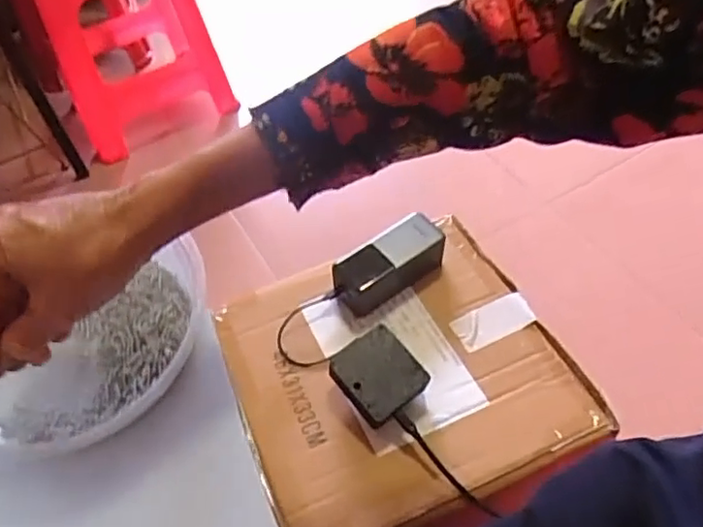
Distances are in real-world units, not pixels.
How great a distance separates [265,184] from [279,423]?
14.39 inches

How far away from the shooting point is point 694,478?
42.9 centimetres

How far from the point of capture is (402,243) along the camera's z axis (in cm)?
69.6

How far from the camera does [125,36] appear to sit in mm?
1707

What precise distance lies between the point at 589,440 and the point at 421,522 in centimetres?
18.1

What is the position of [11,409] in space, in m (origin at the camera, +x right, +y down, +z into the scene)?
(-0.216, 0.093, 0.375)

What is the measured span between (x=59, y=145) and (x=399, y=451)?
136.4 cm

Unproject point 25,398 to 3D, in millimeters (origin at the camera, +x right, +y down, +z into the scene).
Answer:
(-209, 87, 380)

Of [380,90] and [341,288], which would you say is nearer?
[380,90]

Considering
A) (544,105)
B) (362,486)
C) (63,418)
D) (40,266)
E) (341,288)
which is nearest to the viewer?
(40,266)

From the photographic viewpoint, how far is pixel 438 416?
62.2 cm

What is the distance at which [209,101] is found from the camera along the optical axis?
5.291 feet

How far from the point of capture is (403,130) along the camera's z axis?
33.5 cm

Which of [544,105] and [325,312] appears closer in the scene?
[544,105]

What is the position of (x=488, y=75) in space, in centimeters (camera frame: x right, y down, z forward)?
(7.1, -9.8, 32.1)

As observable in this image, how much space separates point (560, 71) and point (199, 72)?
1356mm

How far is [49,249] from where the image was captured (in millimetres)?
289

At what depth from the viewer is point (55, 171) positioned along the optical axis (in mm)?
1591

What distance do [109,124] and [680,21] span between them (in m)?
1.525

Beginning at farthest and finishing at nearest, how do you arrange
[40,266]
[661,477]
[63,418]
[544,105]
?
[661,477]
[63,418]
[544,105]
[40,266]

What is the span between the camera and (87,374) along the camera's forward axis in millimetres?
389

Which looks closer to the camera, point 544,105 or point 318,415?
point 544,105

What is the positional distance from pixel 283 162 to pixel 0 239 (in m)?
0.145
